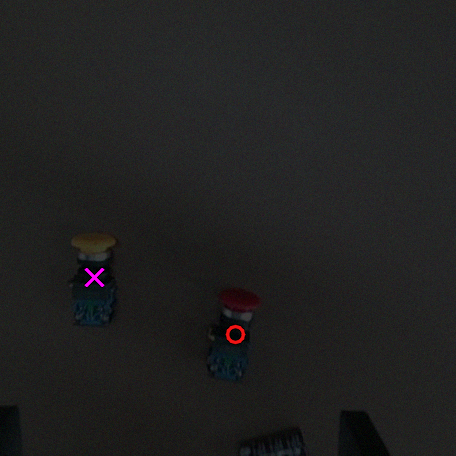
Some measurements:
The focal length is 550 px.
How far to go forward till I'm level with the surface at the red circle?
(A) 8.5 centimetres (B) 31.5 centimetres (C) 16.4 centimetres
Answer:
B
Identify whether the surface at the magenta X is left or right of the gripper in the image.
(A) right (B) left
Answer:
B
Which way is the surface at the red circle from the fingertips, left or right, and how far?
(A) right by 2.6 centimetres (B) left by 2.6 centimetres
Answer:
A
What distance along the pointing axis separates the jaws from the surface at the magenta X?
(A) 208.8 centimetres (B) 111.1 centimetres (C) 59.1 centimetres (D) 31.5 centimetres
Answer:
D
